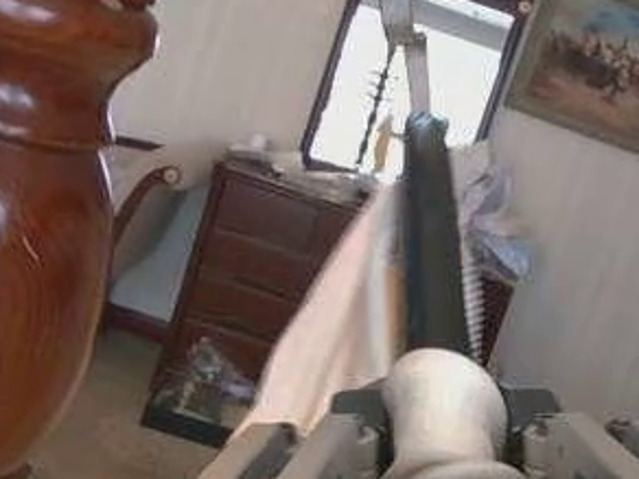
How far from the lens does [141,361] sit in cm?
345.7

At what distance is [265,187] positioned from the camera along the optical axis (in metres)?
3.093

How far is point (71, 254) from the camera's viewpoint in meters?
0.295

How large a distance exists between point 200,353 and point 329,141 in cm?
98.9

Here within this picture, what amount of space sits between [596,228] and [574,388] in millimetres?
698

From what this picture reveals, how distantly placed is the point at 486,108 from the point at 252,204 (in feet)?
3.450

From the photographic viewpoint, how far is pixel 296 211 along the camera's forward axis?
10.188 ft

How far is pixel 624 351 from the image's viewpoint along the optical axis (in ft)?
11.809

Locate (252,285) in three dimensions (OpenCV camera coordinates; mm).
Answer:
(-235, 165, 3168)

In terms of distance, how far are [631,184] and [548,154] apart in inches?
14.65

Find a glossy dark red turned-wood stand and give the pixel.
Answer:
(25, 178)

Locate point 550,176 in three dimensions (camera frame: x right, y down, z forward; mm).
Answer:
(957, -263, 3496)

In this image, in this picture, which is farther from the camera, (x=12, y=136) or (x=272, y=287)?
(x=272, y=287)

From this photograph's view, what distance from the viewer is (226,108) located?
355.3cm

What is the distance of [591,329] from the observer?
3594mm

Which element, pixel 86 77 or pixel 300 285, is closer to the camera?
pixel 86 77

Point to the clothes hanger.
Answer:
(436,232)

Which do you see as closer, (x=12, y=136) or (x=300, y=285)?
(x=12, y=136)

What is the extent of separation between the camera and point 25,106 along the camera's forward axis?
0.910ft
